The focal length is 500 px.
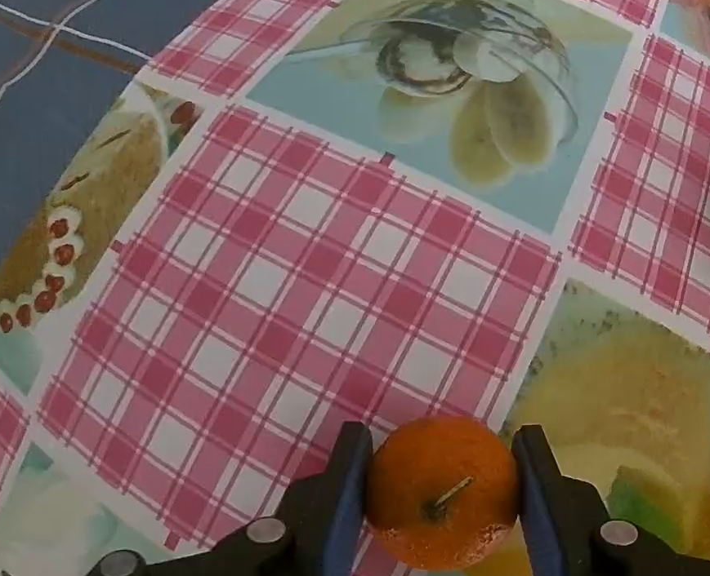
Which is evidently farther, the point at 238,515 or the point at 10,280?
the point at 10,280

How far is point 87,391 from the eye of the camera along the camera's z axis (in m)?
0.14

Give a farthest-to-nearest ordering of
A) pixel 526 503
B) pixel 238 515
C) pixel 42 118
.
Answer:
pixel 42 118, pixel 238 515, pixel 526 503

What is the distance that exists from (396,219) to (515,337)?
50mm

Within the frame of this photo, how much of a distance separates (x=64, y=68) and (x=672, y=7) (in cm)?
28.6

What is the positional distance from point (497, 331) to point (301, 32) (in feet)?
0.45

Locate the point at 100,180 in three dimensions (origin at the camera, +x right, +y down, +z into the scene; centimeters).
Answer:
(-9.3, -3.9, 16.3)

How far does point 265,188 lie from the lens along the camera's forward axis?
157mm

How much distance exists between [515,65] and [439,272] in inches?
3.58

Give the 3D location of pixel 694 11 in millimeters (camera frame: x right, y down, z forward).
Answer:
(161, -142, 178)

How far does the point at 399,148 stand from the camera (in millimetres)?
159

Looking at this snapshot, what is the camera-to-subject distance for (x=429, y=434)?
0.10 meters

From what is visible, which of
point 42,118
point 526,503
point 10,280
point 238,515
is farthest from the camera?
point 42,118

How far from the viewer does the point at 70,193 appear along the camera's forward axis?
16.3 centimetres

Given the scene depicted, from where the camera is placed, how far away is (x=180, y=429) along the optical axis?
0.13 meters

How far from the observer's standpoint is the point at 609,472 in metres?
0.12

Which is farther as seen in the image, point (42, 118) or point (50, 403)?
point (42, 118)

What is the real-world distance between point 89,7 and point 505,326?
0.25 meters

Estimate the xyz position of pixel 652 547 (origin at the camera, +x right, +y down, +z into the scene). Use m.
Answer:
(0.046, 0.042, 0.062)

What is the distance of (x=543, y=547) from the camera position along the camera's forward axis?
0.08 metres

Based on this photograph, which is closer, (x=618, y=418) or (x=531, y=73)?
(x=618, y=418)

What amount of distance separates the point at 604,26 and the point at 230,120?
0.16 m

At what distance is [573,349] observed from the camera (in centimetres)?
13.5
